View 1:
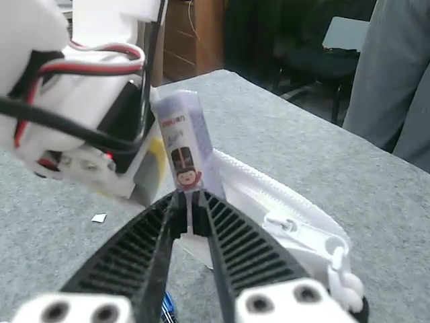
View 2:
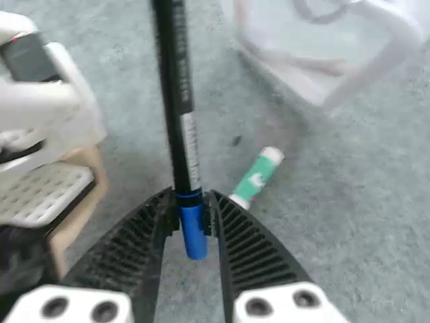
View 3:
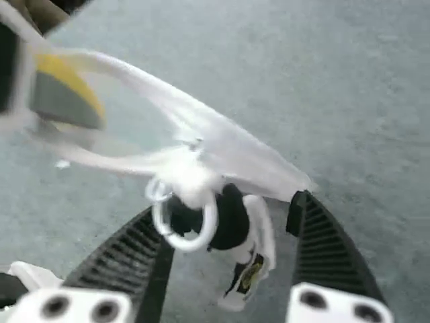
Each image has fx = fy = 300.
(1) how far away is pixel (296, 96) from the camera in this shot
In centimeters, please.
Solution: 34.8 cm.
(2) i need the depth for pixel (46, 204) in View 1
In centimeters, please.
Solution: 38.8 cm.
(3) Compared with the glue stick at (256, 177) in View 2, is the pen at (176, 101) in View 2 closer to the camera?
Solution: Yes.
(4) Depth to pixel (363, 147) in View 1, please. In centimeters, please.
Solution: 50.3 cm.
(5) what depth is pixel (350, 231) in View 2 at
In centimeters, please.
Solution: 29.8 cm.
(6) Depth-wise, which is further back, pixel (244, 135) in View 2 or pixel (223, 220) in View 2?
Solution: Pixel (244, 135) in View 2.
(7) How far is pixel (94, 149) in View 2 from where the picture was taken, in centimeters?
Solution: 27.9 cm.
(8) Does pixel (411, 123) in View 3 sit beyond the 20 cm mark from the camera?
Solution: Yes.
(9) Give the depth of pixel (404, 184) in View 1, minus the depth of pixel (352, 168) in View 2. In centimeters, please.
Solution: 11.4 cm.
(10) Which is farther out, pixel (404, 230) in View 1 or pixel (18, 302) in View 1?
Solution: Pixel (404, 230) in View 1.
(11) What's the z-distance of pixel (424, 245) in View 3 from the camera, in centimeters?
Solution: 23.8 cm.
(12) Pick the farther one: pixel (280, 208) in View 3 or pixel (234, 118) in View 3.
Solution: Pixel (234, 118) in View 3.
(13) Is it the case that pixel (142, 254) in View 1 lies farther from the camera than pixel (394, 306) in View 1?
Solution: No.
